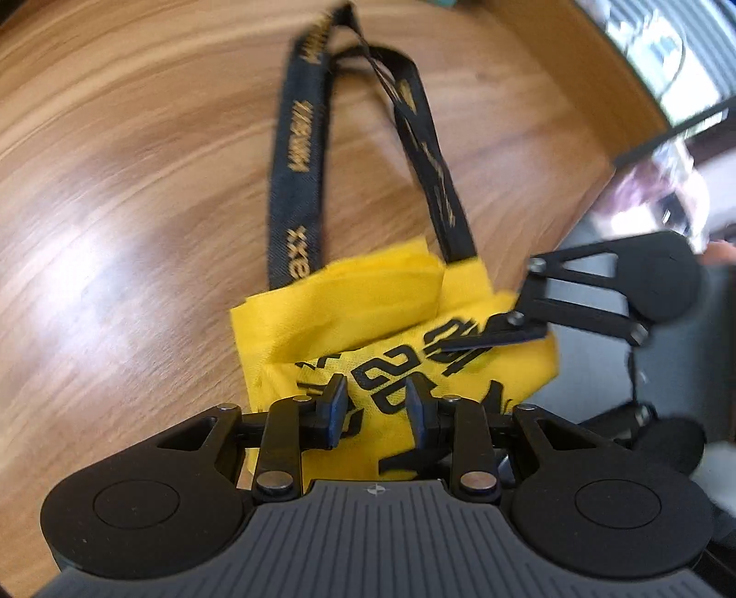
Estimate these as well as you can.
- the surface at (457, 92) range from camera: 30.4 cm
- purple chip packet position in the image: Purple chip packet not visible
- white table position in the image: Not visible
